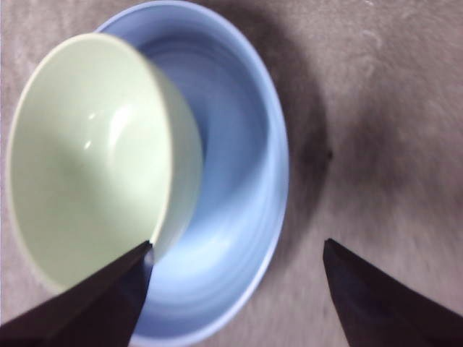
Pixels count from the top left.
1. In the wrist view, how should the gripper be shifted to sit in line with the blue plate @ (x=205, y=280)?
Left by 2.1 cm, down by 6.1 cm
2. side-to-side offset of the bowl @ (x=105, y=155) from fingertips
Left by 9.4 cm
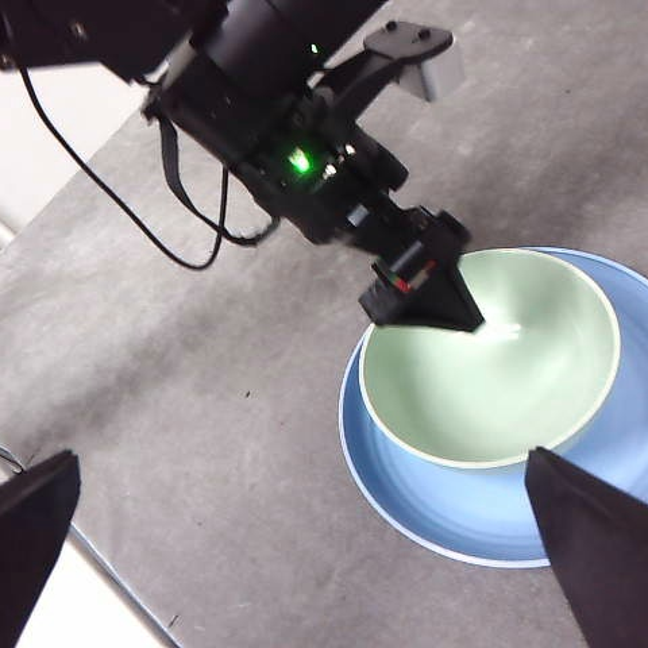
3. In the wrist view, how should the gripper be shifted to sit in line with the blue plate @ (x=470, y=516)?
Right by 9.1 cm, down by 14.6 cm
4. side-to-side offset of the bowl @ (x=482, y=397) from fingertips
Right by 10.8 cm
